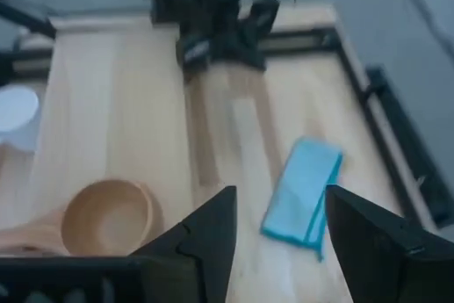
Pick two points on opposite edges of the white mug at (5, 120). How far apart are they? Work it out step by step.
Physical span ~ 9.6 cm
Opposite edges: (2, 142), (11, 86)
Span in the image = sqrt((11 - 2)**2 + (142 - 86)**2) = 57 px
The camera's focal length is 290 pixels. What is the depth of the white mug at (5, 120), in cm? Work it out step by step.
Distance from the camera = focal length * physical span / span in the image = 290 * 9.6 / 57 = 48.8 cm
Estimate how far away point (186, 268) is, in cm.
5.2
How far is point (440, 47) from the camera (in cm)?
207.4
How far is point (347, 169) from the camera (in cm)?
55.6
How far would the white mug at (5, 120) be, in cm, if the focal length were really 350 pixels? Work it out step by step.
Distance from the camera = focal length * physical span / span in the image = 350 * 9.6 / 57 = 58.9 cm
